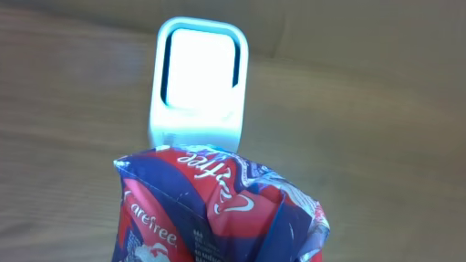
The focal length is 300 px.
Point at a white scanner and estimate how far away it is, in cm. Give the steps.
Location: (200, 78)
Endpoints: (153, 79), (245, 88)
Apparent span = √((245 - 153)² + (88 - 79)²) = 92 px
Physical span ≈ 8.9 cm
Distance from the camera = focal length · physical span / apparent span = 300 · 8.9 / 92 = 29.0 cm
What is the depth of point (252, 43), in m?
0.390
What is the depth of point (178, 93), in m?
0.286
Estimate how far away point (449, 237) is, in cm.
37.8
